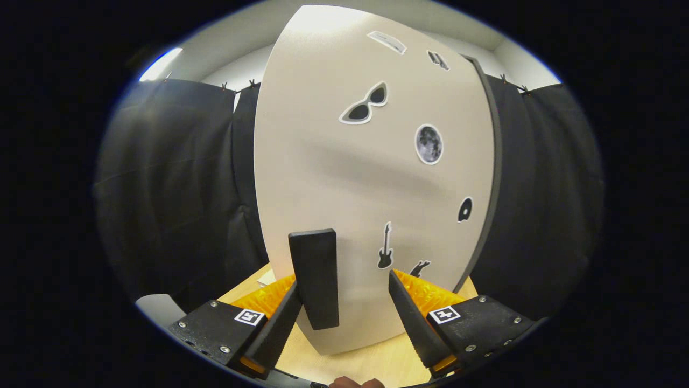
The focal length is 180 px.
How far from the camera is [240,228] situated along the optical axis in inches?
36.00

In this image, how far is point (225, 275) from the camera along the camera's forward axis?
0.79 metres

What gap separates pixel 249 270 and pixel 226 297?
17.31 inches

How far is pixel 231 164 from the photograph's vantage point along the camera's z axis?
0.88 m

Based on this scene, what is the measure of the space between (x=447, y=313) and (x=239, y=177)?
1.11 metres

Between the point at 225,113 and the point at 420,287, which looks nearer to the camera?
the point at 420,287

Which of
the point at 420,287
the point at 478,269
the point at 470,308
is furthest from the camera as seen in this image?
the point at 478,269

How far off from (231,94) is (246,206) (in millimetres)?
914

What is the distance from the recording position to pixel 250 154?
0.86 metres

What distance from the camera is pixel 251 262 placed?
94.7 cm

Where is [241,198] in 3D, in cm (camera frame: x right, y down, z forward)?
(-65.1, -2.1, 92.3)

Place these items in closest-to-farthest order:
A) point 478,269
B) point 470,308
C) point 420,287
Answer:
point 470,308
point 420,287
point 478,269

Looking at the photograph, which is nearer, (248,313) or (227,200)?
(248,313)

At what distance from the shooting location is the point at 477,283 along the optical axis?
0.70 m

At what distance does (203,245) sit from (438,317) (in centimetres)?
108.7

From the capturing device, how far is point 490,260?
65.7cm

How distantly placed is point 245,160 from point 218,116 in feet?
1.34

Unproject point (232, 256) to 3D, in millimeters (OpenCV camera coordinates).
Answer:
(-715, 389, 852)

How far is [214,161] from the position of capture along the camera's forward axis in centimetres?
76.6

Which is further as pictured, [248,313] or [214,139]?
[214,139]

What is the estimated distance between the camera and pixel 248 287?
60.2 centimetres

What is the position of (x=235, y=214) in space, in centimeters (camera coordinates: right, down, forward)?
(-68.0, 9.3, 89.4)

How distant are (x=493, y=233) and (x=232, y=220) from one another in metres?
1.42
